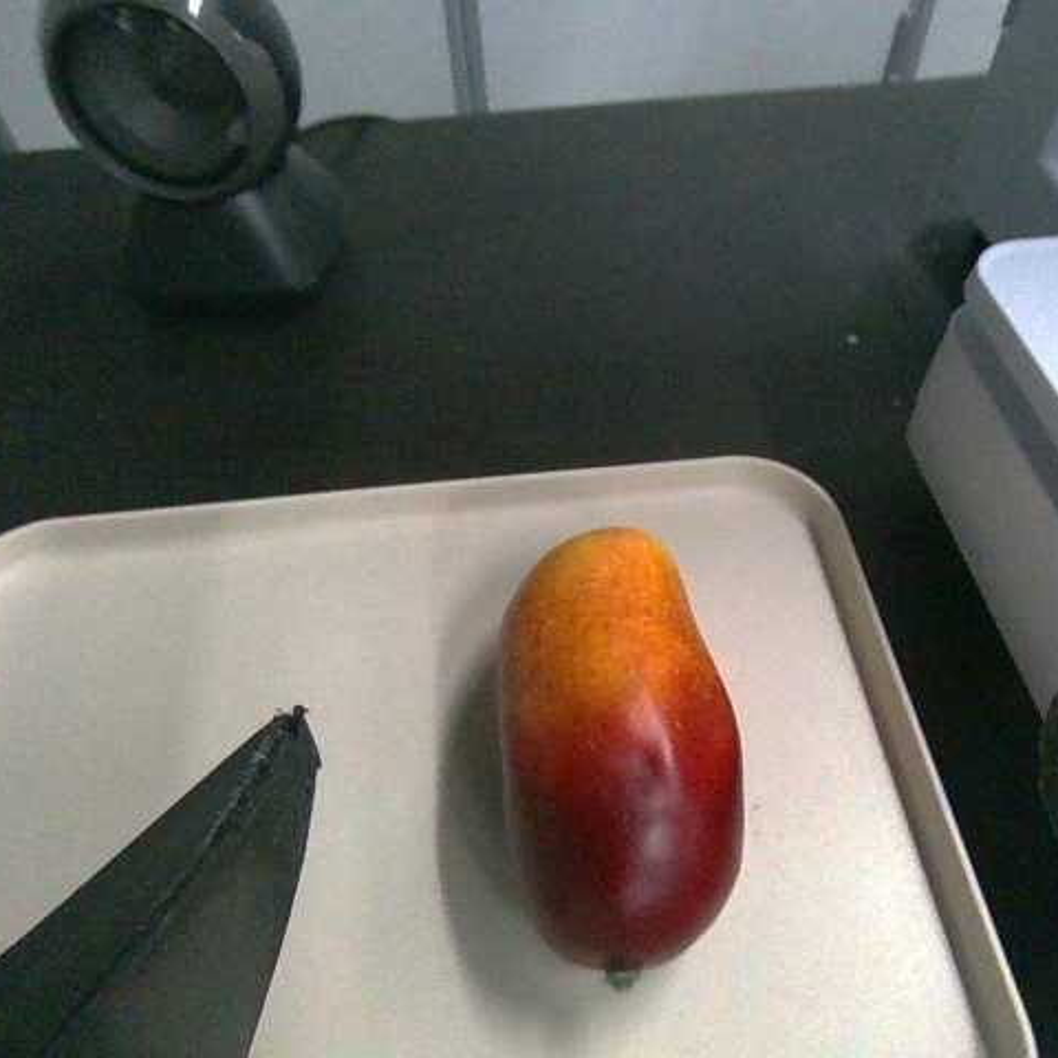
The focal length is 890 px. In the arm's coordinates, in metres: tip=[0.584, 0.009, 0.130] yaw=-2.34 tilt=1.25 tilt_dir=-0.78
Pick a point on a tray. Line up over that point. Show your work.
Tray: pixel (95, 660)
Going straight down, the gripper lands at: (643, 1045)
Gap right in the image: about -0.171 m
Gap up in the image: about 0.114 m
Image right, in the arm's axes = (cos(yaw), sin(yaw)) = (cos(-2.34), sin(-2.34)) = (-0.696, -0.718)
Image up, in the arm's axes = (-sin(yaw), cos(yaw)) = (0.718, -0.696)
Move = gap right * image right + gap up * image up = -0.171 * (-0.696, -0.718) + 0.114 * (0.718, -0.696) = (0.201, 0.043) m
Target = tip + move = (0.584, 0.009) + (0.201, 0.043) = (0.785, 0.052) m
Distance to move = sqrt(0.201^2 + 0.043^2) = 0.206 m
Already lined up (within 0.02 m)? 0.206 >= 0.02, so no
